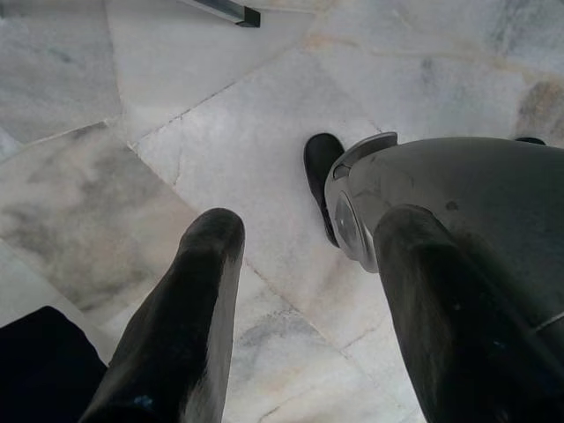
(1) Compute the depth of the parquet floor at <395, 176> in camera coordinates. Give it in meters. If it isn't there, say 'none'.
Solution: none
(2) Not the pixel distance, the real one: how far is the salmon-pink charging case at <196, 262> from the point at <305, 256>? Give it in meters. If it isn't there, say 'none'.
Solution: none
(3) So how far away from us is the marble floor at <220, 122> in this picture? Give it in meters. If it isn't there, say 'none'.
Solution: 0.587 metres.
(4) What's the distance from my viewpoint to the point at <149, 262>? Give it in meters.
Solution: 0.637 metres.
